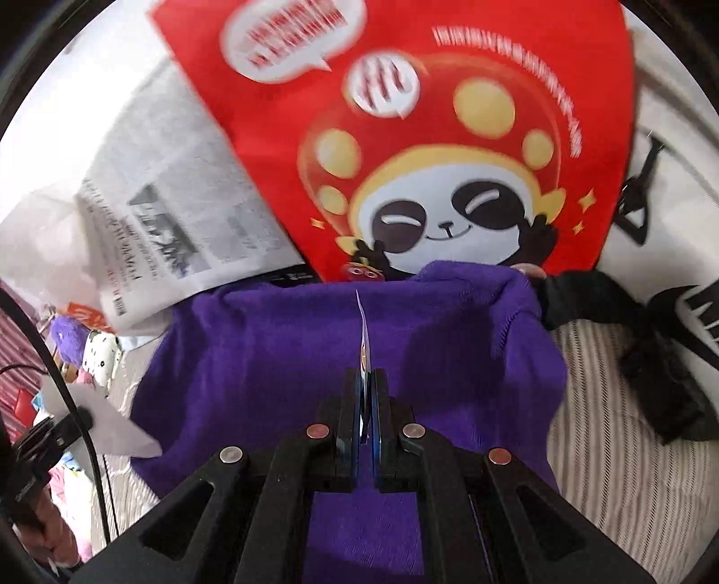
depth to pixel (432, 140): 11 centimetres
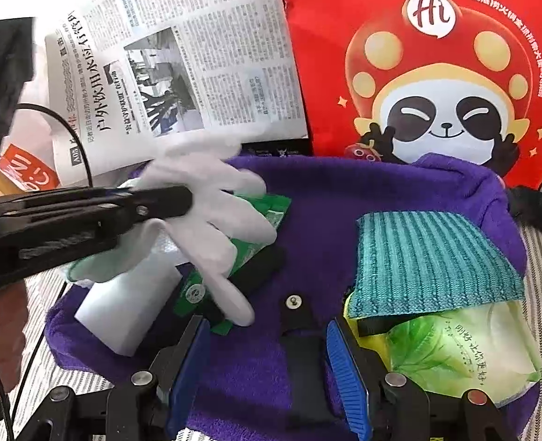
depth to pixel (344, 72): 19 centimetres
